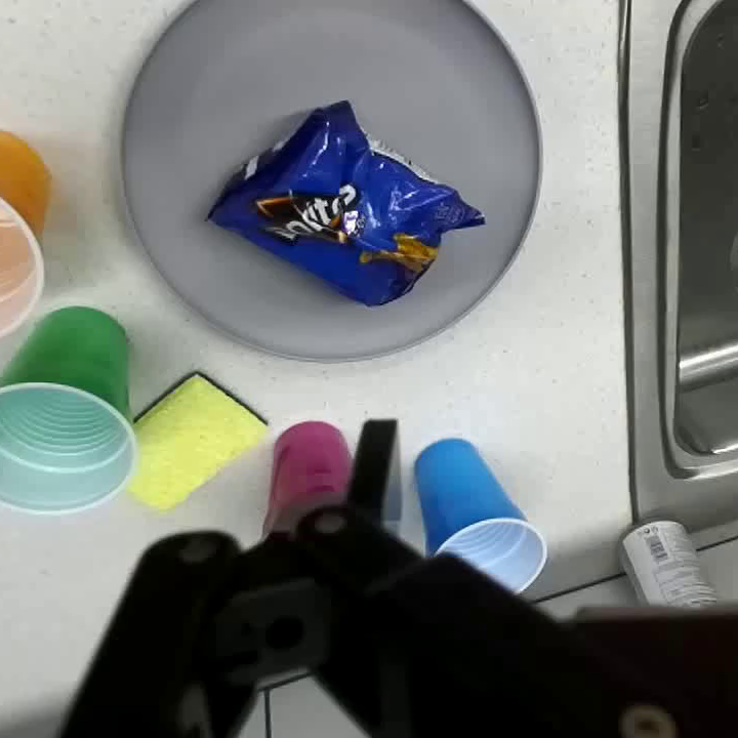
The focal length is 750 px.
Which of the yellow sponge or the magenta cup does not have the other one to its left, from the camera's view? The yellow sponge.
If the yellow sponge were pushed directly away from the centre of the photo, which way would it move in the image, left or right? Left.
